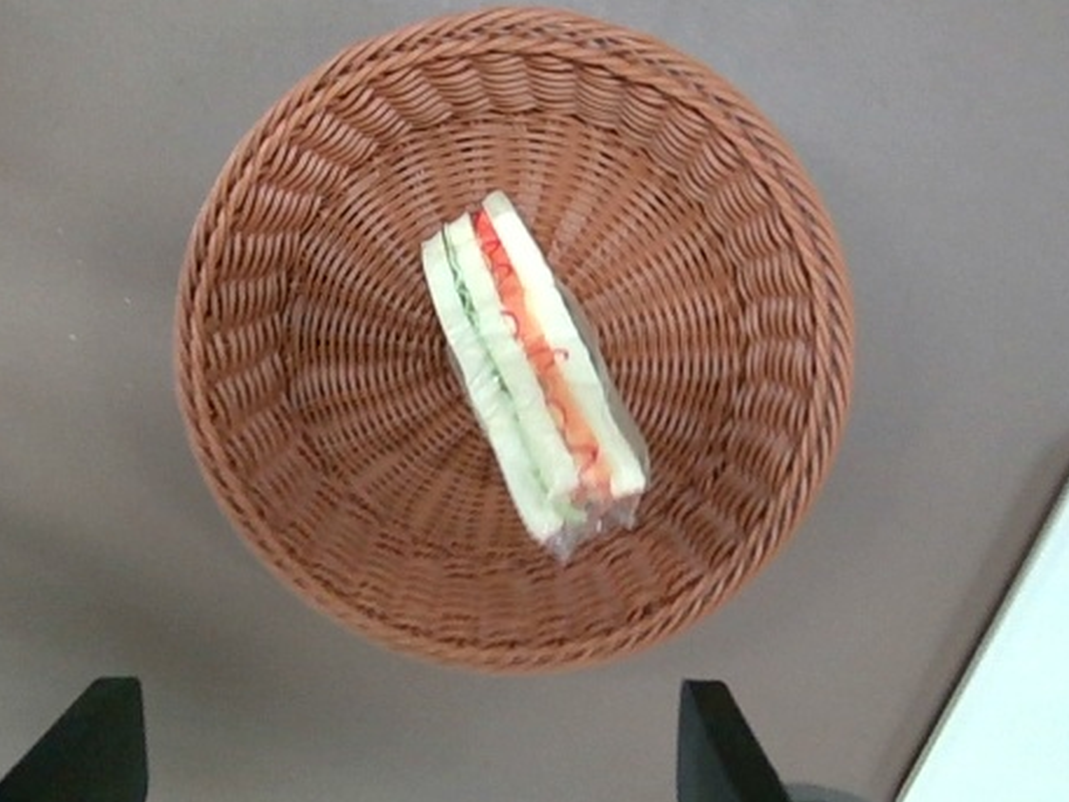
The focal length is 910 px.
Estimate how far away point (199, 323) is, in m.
0.393
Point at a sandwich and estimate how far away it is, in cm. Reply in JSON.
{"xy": [534, 375], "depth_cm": 35.1}
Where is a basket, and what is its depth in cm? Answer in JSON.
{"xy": [326, 344], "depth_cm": 43.8}
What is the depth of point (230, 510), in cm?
41.9
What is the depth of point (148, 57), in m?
0.420
